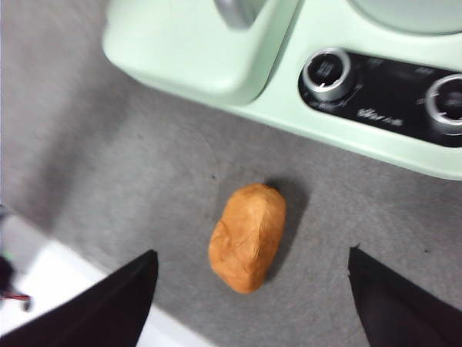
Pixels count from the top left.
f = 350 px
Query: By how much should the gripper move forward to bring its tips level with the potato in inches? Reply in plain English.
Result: Around 5 inches forward.
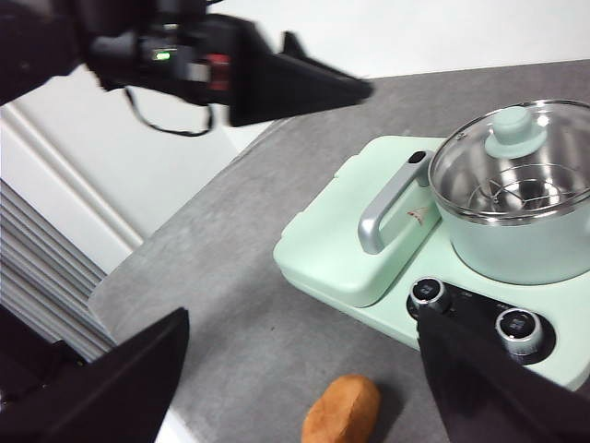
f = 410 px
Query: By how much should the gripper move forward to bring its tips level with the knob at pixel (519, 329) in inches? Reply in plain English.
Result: Around 7 inches forward.
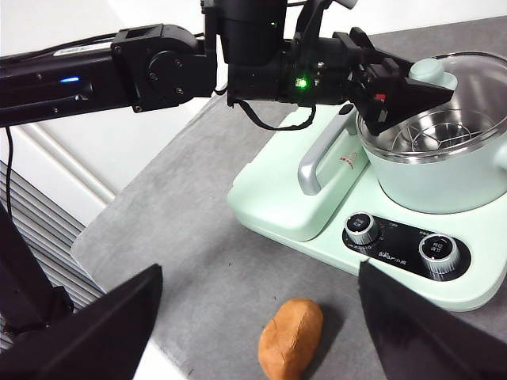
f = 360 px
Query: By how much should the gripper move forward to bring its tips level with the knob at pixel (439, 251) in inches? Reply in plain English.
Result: Around 7 inches forward.
